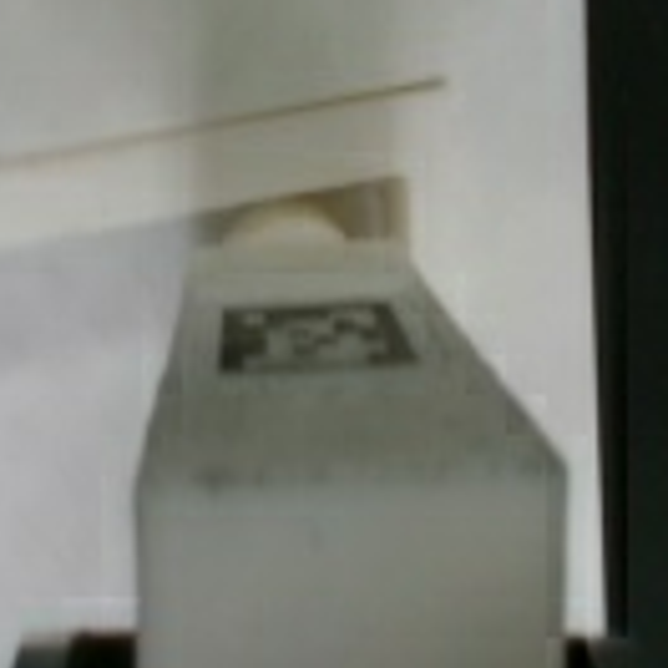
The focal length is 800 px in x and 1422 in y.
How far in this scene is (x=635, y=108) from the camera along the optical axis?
0.15 m

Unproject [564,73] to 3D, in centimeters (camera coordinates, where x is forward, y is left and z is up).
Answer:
(12.2, -3.4, 2.2)

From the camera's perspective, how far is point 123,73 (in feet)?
0.38

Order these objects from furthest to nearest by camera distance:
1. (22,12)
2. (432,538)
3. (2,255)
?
(2,255) > (22,12) > (432,538)

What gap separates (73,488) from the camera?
149 mm

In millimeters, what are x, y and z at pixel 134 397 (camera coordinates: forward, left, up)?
(148, 38, -7)

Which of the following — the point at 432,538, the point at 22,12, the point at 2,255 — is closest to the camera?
the point at 432,538

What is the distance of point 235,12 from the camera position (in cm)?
11.7

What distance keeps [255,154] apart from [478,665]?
6.7cm

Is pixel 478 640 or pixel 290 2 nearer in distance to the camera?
pixel 478 640

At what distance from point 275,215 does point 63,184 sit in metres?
0.03

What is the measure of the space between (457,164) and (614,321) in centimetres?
5.0

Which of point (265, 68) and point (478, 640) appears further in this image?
point (265, 68)

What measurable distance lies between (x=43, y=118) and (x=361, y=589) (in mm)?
76

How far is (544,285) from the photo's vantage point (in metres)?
0.12

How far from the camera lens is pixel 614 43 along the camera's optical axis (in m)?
0.15

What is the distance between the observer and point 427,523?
0.202 ft

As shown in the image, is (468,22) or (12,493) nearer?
(468,22)

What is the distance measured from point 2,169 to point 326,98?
1.93 inches

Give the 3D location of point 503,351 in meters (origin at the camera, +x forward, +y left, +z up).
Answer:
(0.126, -0.026, -0.001)

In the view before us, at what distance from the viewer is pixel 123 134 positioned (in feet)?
0.38

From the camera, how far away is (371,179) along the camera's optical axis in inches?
4.77
